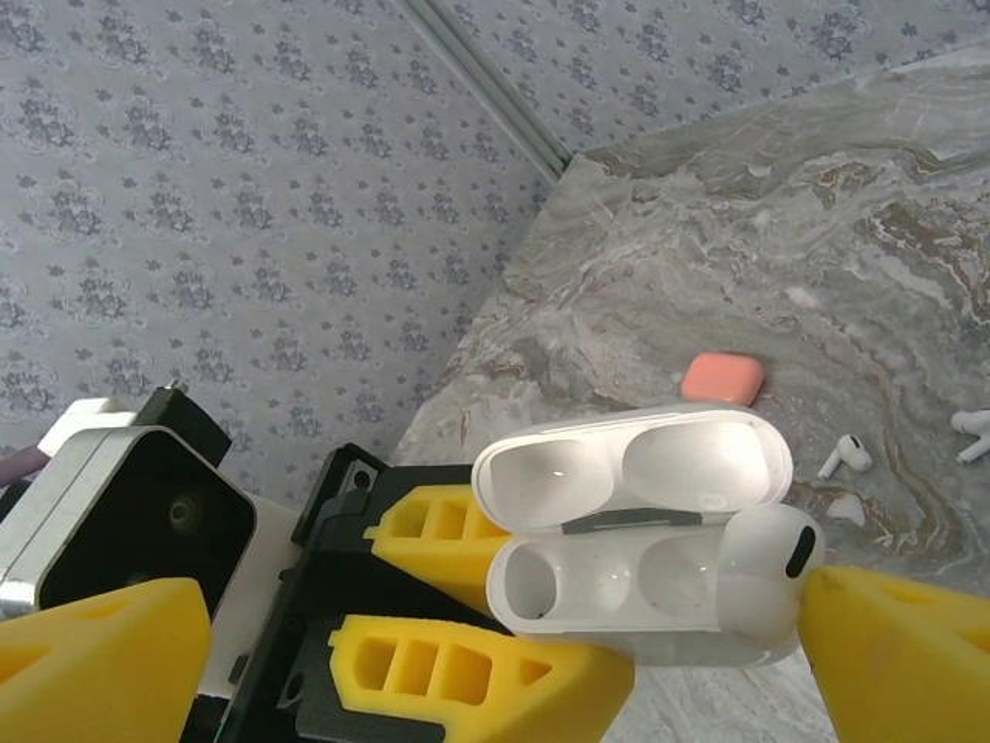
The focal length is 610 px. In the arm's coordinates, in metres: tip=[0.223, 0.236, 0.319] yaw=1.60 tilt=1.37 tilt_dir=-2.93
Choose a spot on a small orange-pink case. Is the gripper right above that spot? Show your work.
Small orange-pink case: at (720, 378)
Going straight down, the gripper lands at: (610, 661)
Gap right in the image ≈ -0.013 m (as if seen from straight overhead; perspective puts the point's pixel right of the landing spot)
Gap up in the image ≈ 0.292 m
Image right, in the arm's axes = (cos(yaw), sin(yaw)) = (cos(1.60), sin(1.60)) = (-0.029, 1.000)
Image up, in the arm's axes = (-sin(yaw), cos(yaw)) = (-1.000, -0.029)
Move = gap right × image right + gap up × image up = -0.013 × (-0.029, 1.000) + 0.292 × (-1.000, -0.029) = (-0.292, -0.021) m
Goal = tip + move = (0.223, 0.236) + (-0.292, -0.021) = (-0.069, 0.215) m
Length of the move = √((-0.292)² + (-0.021)²) = 0.293 m
Lined up (within 0.02 m)? 0.293 ≥ 0.02, so no
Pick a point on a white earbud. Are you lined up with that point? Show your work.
White earbud: at (771, 545)
Going straight down, the gripper lands at: (610, 661)
Gap right in the image ≈ 0.035 m
Gap up in the image ≈ 0.006 m
Image right, in the arm's axes = (cos(yaw), sin(yaw)) = (cos(1.60), sin(1.60)) = (-0.029, 1.000)
Image up, in the arm's axes = (-sin(yaw), cos(yaw)) = (-1.000, -0.029)
Move = gap right × image right + gap up × image up = 0.035 × (-0.029, 1.000) + 0.006 × (-1.000, -0.029) = (-0.007, 0.035) m
Goal = tip + move = (0.223, 0.236) + (-0.007, 0.035) = (0.216, 0.271) m
Length of the move = √((-0.007)² + 0.035²) = 0.036 m
Lined up (within 0.02 m)? 0.036 ≥ 0.02, so no
